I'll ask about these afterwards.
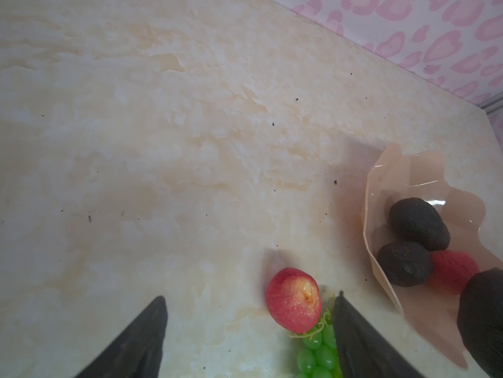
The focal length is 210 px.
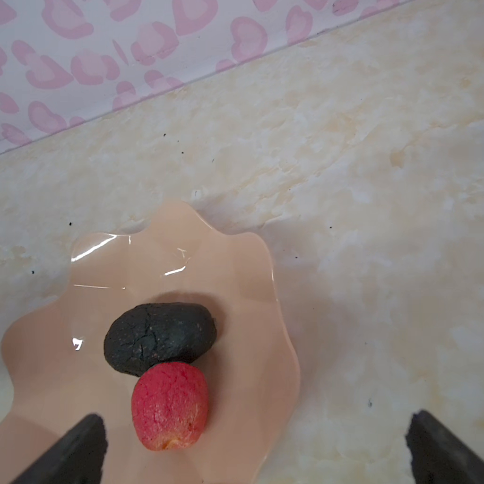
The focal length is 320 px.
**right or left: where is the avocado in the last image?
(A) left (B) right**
A

